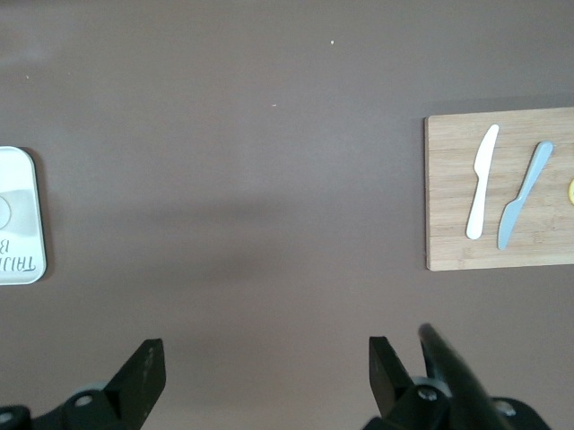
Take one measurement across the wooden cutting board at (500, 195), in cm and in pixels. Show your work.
Physical span ~ 23.5 cm
Edge pixels: (499, 112), (501, 266)
Apparent span = sqrt((501 - 499)**2 + (266 - 112)**2) = 154 px
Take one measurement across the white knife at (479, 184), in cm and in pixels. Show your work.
Physical span ~ 16.7 cm
Edge pixels: (471, 238), (489, 127)
Apparent span = sqrt((489 - 471)**2 + (238 - 127)**2) = 112 px
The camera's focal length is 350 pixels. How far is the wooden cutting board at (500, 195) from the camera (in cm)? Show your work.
Distance = focal length * physical span / apparent span = 350 * 23.5 / 154 = 53.4 cm
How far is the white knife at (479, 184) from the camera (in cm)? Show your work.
Distance = focal length * physical span / apparent span = 350 * 16.7 / 112 = 52.2 cm
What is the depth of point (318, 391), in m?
0.576
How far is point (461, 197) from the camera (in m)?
0.524
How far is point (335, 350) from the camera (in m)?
0.568
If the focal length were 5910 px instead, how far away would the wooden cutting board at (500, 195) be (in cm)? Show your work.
Distance = focal length * physical span / apparent span = 5910 * 23.5 / 154 = 901.9 cm
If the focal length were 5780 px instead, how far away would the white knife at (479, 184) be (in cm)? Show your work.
Distance = focal length * physical span / apparent span = 5780 * 16.7 / 112 = 861.8 cm
